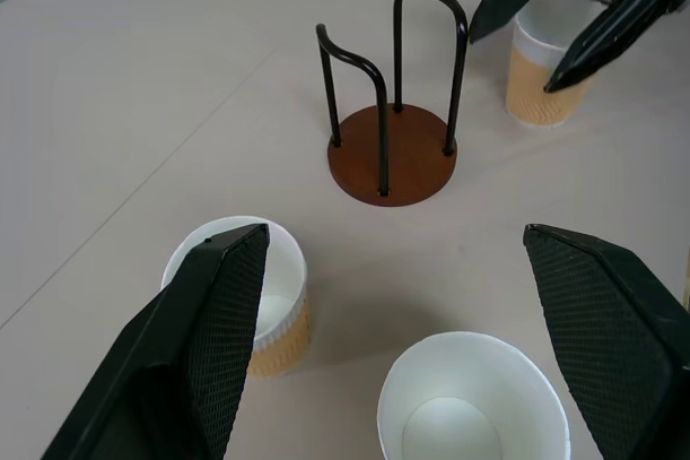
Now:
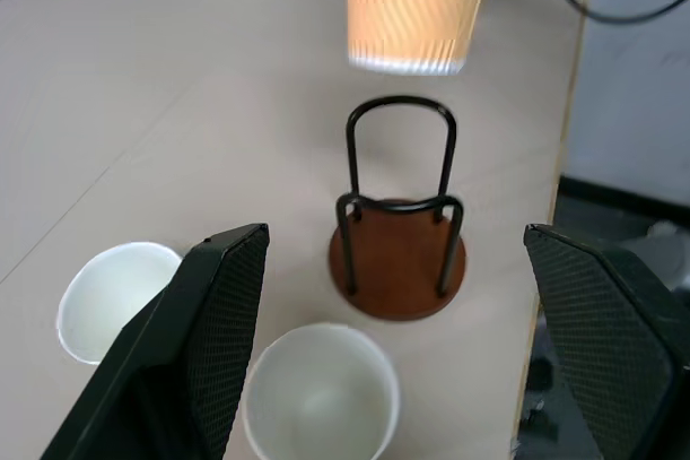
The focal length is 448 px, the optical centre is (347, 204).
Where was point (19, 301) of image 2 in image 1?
[100, 272]
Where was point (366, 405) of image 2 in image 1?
[484, 425]
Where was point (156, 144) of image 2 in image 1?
[239, 112]
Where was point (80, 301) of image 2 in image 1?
hidden
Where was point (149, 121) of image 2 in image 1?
[231, 88]
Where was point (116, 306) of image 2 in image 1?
hidden
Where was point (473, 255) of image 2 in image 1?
hidden
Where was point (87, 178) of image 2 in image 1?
[167, 145]
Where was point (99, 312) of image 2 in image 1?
hidden
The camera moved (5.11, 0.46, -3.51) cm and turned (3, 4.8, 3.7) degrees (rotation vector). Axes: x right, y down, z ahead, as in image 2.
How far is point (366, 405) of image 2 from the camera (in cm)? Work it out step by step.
Same point in image 1: (484, 425)
Lens distortion: small
With the camera's turn undone = (484, 425) rotated by (-3, -4.8, -3.7) degrees = (462, 441)
Disparity in x = 462 - 366 = 96 px
Pixels from centre = 462 - 347 = 115 px
Depth = (focal length × move right - pixels from centre × move ahead) / disparity = (448 × 5.11 - 115 × (-3.51)) / 96 = (2289.28 - (-403.65)) / 96 = 2692.93 / 96 = 28.1 cm
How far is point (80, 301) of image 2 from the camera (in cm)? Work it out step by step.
Same point in image 1: hidden, so can't triangulate
Estimated depth ≈ 26.2 cm
